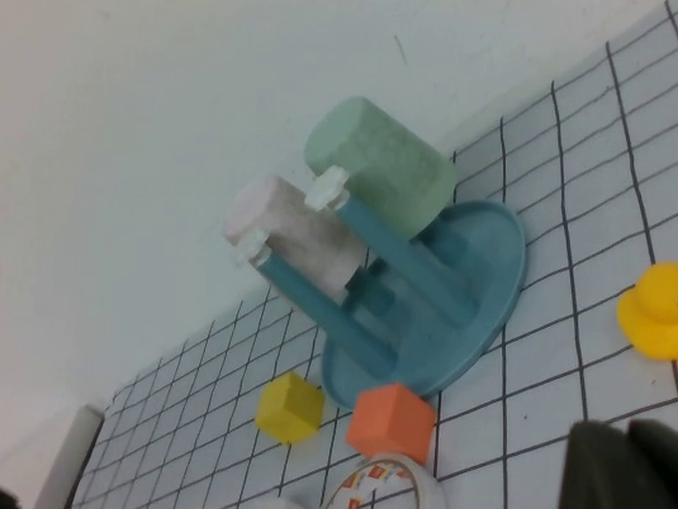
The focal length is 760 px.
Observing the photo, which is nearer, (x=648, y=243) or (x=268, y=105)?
(x=648, y=243)

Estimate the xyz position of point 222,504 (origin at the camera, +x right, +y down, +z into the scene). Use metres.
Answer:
(-0.073, 0.156, 0.474)

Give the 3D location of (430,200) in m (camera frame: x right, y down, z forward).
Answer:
(0.049, -0.029, 0.411)

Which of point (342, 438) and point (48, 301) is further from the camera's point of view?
point (48, 301)

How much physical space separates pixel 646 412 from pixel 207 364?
1.257 ft

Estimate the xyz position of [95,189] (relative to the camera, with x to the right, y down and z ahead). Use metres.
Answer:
(-0.187, -0.050, 0.585)

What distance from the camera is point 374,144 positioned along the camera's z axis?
39.7 cm

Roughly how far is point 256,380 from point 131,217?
0.170 metres

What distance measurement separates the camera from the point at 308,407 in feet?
1.482

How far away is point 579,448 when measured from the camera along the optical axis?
10.7cm

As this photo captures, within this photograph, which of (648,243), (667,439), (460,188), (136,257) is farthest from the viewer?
(136,257)

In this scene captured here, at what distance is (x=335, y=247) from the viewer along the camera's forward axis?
43.2 cm

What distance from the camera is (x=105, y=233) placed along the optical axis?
0.611m

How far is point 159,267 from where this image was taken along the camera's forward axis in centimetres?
62.9

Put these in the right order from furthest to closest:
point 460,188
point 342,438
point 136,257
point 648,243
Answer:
point 136,257, point 460,188, point 342,438, point 648,243

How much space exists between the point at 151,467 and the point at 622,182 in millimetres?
388

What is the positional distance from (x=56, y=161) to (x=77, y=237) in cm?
7.1

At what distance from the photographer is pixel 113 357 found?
0.700m

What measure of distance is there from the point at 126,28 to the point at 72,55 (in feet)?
0.147

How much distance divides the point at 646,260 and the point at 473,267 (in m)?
0.104

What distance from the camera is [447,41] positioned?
493 mm

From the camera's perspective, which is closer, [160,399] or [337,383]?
[337,383]

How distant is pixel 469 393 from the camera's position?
38.1 centimetres
